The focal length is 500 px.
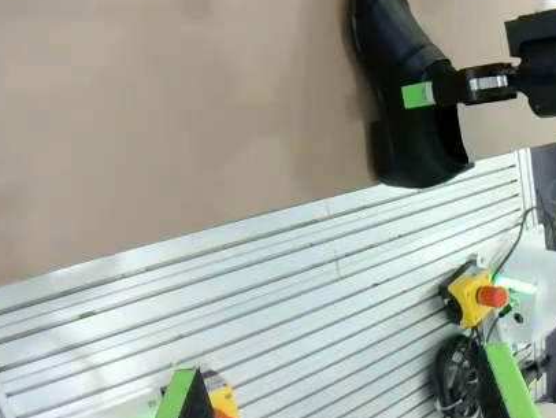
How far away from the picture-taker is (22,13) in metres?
0.361

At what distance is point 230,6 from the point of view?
45.6 cm

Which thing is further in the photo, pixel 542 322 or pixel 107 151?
pixel 542 322

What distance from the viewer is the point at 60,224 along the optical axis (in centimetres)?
38.8

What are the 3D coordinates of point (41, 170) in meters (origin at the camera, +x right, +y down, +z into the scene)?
(-0.195, -0.032, 0.378)

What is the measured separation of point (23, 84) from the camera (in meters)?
0.367

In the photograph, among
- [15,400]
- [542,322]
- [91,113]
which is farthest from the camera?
[542,322]

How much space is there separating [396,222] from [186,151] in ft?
1.373

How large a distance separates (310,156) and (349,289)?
0.915ft

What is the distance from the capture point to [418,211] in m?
0.779

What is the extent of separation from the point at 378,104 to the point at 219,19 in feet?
0.674

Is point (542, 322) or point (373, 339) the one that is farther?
point (542, 322)

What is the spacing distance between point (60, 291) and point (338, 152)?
1.129 feet

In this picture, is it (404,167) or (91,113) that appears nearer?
(91,113)

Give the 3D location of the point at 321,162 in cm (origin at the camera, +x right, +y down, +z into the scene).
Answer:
(4.4, -4.9, 51.5)

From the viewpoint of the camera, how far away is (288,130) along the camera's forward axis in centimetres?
49.4

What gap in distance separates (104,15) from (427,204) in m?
0.583

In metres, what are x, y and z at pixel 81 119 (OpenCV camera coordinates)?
(-0.166, -0.075, 0.394)

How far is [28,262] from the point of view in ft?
1.228

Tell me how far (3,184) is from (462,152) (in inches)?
17.30

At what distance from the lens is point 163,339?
0.578 metres

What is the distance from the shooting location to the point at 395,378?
76.7 cm

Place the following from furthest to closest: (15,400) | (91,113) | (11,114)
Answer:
1. (15,400)
2. (91,113)
3. (11,114)
